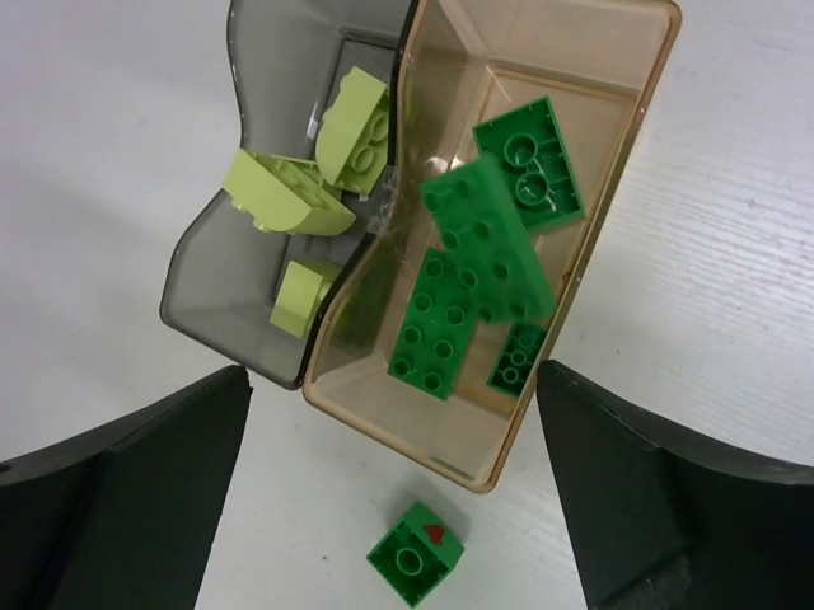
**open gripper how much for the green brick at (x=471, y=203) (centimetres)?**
2.9 cm.

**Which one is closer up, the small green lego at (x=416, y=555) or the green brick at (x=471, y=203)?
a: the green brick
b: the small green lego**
a

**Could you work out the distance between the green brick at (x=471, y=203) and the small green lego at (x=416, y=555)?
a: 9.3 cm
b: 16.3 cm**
b

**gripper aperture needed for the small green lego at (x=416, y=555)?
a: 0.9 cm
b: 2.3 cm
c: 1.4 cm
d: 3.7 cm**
d

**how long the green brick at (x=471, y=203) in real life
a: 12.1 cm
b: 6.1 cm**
b

